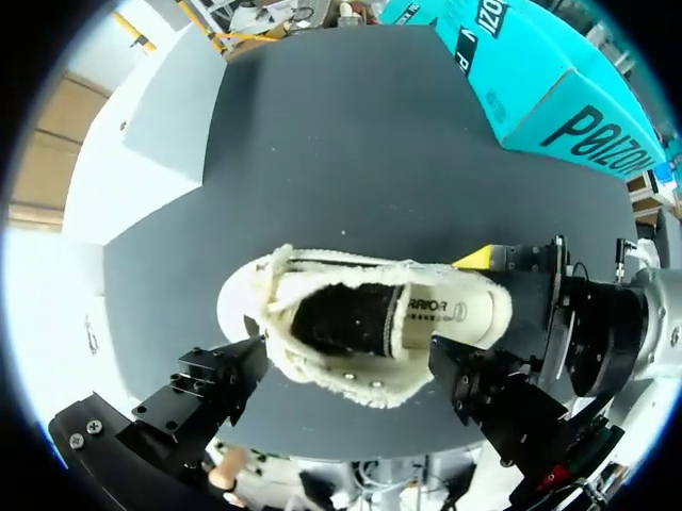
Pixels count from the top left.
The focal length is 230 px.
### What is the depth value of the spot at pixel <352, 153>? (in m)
roughly 0.220 m

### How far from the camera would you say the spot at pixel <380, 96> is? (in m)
roughly 0.219 m

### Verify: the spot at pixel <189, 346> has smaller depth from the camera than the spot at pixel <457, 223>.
no

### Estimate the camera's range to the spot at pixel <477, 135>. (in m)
roughly 0.202 m

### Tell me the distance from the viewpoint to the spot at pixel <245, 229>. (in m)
roughly 0.232 m

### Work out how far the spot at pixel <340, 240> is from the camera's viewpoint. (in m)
roughly 0.217 m

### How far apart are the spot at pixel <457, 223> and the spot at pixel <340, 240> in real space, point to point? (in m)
roughly 0.118 m

